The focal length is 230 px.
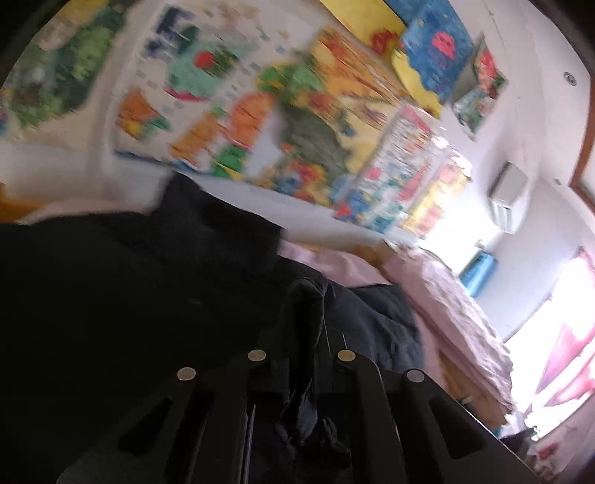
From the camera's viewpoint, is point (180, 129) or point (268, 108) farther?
point (268, 108)

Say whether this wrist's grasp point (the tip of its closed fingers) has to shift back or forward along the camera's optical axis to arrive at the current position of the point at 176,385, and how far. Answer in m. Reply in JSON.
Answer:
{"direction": "back", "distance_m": 0.070}

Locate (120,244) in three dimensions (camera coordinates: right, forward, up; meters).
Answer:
(-0.230, 0.230, 0.009)

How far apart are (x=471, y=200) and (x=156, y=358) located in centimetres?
127.2

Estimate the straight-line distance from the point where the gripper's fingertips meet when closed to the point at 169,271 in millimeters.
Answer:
222

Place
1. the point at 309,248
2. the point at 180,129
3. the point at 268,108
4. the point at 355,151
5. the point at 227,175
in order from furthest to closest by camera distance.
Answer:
1. the point at 309,248
2. the point at 355,151
3. the point at 227,175
4. the point at 268,108
5. the point at 180,129

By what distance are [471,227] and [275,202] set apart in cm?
125.1

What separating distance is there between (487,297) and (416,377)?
2.644 m

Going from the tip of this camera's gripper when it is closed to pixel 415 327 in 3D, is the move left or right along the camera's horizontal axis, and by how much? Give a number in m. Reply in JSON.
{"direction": "right", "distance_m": 0.245}

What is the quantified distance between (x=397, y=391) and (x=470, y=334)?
2.194 feet

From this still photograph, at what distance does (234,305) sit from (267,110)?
326 millimetres

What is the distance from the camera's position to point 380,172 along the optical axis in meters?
0.544

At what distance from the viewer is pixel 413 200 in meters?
0.681

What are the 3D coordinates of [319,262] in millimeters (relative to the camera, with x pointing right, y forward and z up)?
(50, 528, -27)

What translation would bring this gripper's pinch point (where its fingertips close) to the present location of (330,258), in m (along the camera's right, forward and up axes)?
(0.079, 0.419, 0.017)

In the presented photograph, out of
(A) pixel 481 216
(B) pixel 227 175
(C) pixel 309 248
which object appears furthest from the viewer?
(A) pixel 481 216

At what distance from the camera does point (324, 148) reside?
43.9 cm

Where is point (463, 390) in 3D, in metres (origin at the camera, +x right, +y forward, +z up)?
(0.432, 0.391, -0.364)

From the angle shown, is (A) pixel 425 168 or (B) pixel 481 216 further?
(B) pixel 481 216

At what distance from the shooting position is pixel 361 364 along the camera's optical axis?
73 millimetres

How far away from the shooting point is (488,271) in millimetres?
1664

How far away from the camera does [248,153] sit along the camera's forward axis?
0.391m

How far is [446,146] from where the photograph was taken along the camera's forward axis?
55.9 cm

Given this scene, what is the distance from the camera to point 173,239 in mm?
270

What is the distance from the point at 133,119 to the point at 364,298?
50.9 cm

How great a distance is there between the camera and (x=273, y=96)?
32.6 cm

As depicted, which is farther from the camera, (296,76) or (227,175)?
(227,175)
